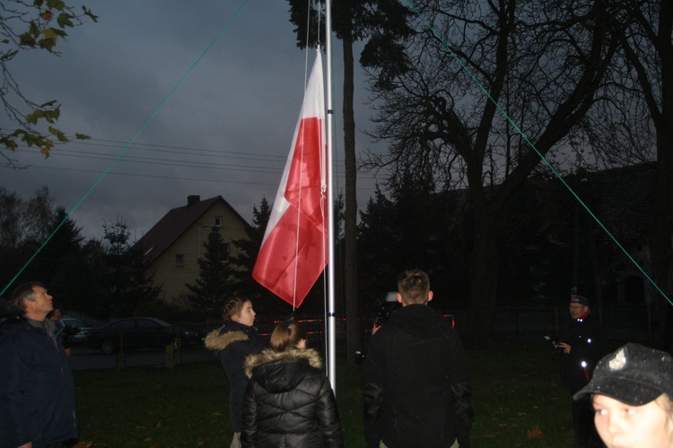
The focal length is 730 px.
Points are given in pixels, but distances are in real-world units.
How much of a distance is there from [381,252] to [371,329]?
2155 centimetres

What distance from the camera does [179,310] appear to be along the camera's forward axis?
131 feet

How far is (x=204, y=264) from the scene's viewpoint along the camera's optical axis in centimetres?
4312

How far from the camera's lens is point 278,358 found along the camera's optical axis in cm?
429

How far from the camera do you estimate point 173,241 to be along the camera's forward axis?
52250mm

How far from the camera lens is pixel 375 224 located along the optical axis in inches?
1699

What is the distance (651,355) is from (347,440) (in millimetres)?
7441

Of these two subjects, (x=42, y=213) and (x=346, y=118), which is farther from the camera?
(x=42, y=213)

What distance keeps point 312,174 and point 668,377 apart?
5154mm

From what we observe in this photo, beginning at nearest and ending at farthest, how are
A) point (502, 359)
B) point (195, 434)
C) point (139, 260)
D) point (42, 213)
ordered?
point (195, 434), point (502, 359), point (139, 260), point (42, 213)

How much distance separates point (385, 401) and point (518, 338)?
25040 millimetres

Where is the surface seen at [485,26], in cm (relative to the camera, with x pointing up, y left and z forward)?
(535, -402, 1964)

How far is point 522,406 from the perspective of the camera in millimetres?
11359

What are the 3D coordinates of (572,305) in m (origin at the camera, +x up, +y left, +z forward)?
(-0.84, -2.43, 7.47)

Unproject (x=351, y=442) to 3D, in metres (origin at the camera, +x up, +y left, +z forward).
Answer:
(-2.60, -0.18, 8.66)

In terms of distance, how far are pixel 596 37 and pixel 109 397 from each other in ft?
37.9

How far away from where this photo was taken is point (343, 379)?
15.3 m

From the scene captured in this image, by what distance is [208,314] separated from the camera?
125 ft

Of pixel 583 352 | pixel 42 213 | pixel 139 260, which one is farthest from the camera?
pixel 42 213

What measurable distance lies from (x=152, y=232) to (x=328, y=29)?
54.8m

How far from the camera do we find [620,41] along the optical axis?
1407 centimetres

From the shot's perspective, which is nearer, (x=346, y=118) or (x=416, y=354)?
(x=416, y=354)
